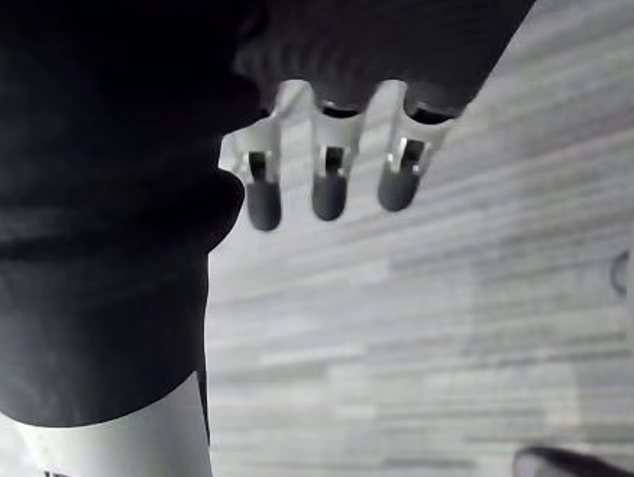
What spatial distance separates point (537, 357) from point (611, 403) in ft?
0.328

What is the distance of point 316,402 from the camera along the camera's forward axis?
756 millimetres

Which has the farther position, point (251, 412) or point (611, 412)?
point (251, 412)

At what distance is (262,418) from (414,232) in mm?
457

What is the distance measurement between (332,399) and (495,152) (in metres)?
0.470

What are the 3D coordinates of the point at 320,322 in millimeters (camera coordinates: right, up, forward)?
(7, -147, 761)

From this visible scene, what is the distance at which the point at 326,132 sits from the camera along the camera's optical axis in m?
0.125

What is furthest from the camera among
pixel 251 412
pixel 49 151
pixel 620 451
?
pixel 251 412

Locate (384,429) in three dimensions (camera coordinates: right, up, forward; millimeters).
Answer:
(109, -308, 681)

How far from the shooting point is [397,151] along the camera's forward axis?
21.2 cm

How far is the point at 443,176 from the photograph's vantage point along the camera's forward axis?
65.9 cm

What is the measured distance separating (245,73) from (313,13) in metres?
0.013

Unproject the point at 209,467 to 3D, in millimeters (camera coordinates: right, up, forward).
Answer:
(-18, -38, 70)

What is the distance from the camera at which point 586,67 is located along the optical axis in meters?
0.571

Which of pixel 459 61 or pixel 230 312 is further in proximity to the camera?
pixel 230 312

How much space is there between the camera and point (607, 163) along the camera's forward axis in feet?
1.805

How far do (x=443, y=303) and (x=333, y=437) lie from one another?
0.307 metres

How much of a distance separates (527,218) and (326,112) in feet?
1.841

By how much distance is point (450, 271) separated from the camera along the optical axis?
2.110 feet

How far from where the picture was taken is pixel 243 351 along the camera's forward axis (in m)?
0.854

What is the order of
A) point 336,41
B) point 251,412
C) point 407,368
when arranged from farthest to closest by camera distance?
point 251,412, point 407,368, point 336,41

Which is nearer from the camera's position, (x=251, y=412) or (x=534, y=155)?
(x=534, y=155)

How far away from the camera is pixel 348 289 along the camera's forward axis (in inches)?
28.94
